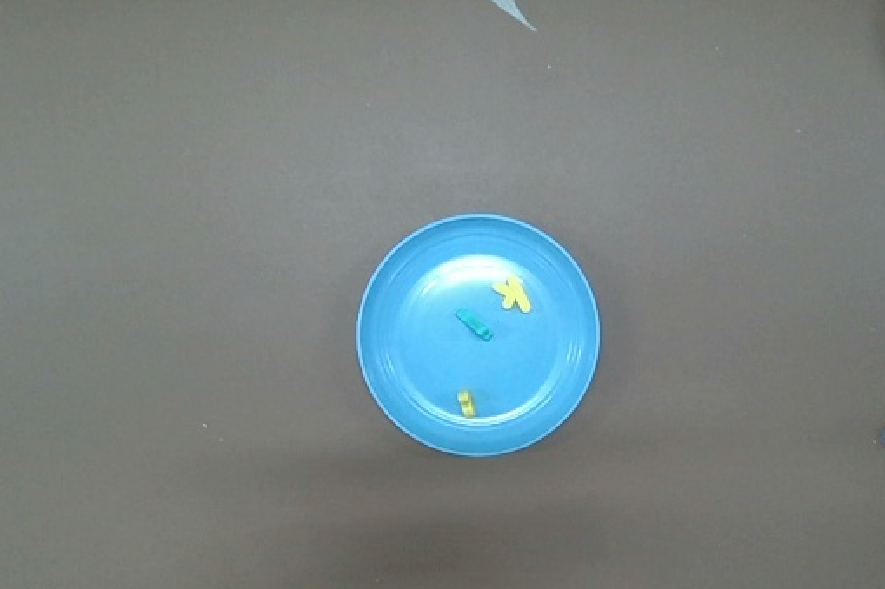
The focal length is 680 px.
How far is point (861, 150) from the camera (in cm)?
55.7
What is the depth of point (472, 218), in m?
0.54
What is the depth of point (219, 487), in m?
0.59
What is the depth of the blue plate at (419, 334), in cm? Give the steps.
Physical size: about 19.8 cm
Edge pixels: (357, 335), (600, 335)
Apparent size = 600 - 357 = 243 px
Distance = focal length * physical size / apparent size = 680 * 19.8 / 243 = 55.4 cm
